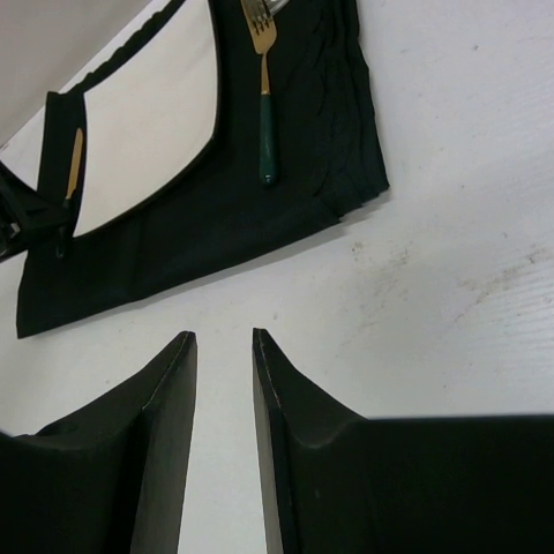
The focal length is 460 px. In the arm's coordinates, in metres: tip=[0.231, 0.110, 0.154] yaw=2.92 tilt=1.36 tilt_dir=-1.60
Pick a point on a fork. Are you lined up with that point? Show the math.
Fork: pixel (259, 17)
Going straight down, the gripper lands at: (401, 393)
Offset right in the image ≈ -0.067 m
Offset up in the image ≈ 0.328 m
Image right, in the arm's axes = (cos(yaw), sin(yaw)) = (cos(2.92), sin(2.92)) = (-0.976, 0.220)
Image up, in the arm's axes = (-sin(yaw), cos(yaw)) = (-0.220, -0.976)
Move = offset right × image right + offset up × image up = -0.067 × (-0.976, 0.220) + 0.328 × (-0.220, -0.976) = (-0.007, -0.335) m
Target = tip + move = (0.231, 0.110) + (-0.007, -0.335) = (0.224, -0.225) m
Distance to move = √((-0.007)² + (-0.335)²) = 0.335 m
Lined up (within 0.02 m)? 0.335 ≥ 0.02, so no
